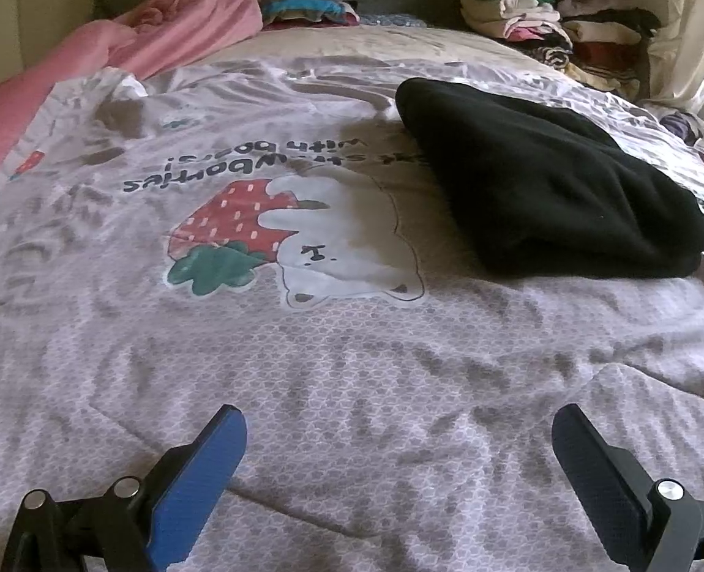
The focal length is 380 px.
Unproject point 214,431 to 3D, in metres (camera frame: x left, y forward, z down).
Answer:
(0.038, 0.092, 0.038)

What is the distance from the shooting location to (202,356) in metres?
0.153

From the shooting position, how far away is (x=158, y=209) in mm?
245

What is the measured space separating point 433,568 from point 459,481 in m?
0.035

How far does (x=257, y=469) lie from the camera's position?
0.394 feet

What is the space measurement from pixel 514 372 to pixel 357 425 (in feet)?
0.234

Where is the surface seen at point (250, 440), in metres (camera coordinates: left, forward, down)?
(0.039, 0.127, 0.056)

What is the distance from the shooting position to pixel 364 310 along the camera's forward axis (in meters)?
0.175

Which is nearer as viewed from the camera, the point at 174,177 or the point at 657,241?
the point at 657,241

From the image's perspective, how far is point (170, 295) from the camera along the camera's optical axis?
0.601 ft

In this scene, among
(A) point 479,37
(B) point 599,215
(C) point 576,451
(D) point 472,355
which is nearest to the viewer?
(C) point 576,451

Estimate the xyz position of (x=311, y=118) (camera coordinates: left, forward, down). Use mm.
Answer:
(45, 364, -174)

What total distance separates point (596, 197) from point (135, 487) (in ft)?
0.820

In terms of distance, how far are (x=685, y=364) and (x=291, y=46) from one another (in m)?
1.108

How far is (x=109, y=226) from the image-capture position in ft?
0.755

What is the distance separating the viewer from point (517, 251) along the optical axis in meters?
0.178

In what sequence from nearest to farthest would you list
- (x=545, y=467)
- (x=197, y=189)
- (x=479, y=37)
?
(x=545, y=467)
(x=197, y=189)
(x=479, y=37)

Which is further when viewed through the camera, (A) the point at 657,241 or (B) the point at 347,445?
(A) the point at 657,241

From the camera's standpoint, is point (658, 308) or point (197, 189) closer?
point (658, 308)

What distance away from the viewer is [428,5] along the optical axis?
155.3 centimetres

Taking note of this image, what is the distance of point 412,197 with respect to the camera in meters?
0.252

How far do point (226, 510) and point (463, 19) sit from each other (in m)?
2.229

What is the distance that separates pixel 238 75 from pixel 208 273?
42.7cm
